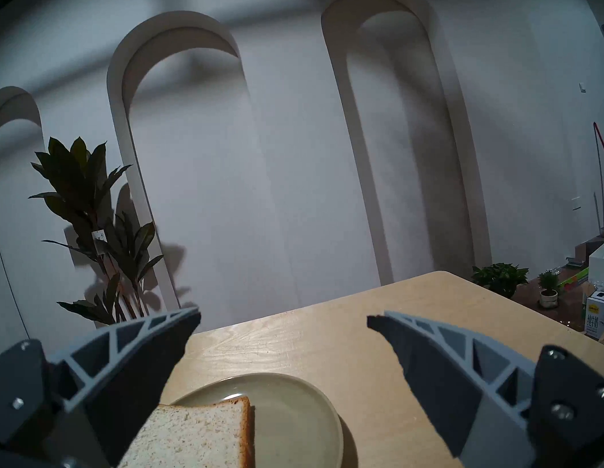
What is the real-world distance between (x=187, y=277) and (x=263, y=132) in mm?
1034

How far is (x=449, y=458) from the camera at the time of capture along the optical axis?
0.175m

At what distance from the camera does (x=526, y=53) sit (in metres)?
1.655

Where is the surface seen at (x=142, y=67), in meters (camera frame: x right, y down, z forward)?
(-1.016, -1.070, 1.587)

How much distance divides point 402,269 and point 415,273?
105mm

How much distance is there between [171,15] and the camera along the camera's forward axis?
4.719ft

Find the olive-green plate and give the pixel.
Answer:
(295, 418)

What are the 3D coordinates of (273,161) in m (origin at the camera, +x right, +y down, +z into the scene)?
(-0.156, -0.408, 1.563)

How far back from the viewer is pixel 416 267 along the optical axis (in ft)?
6.311

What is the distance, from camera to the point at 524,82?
1673 mm

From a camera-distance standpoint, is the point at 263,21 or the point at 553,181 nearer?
the point at 263,21

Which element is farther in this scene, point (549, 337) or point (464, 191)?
point (464, 191)

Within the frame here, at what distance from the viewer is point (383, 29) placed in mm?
1734

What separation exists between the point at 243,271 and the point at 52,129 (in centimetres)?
147.1

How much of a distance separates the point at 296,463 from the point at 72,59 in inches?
86.26

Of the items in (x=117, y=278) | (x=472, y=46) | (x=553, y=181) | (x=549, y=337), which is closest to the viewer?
(x=549, y=337)

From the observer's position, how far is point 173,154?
1.671m

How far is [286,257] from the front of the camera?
5.935 feet
